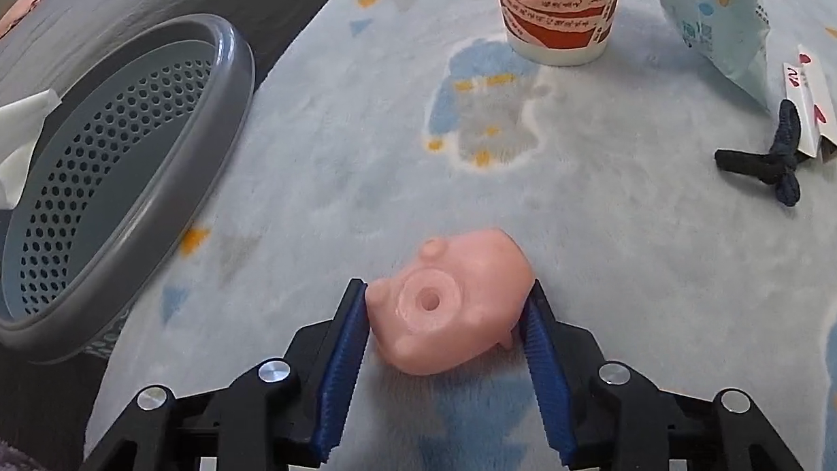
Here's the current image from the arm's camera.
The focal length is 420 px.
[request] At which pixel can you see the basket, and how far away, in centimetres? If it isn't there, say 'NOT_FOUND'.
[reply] x=197, y=156, 16.2 centimeters
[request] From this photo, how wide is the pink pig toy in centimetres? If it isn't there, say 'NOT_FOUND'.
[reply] 4.5
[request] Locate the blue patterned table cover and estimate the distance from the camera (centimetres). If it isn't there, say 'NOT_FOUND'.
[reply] x=319, y=169, 16.7 centimeters
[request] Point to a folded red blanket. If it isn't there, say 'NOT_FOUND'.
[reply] NOT_FOUND
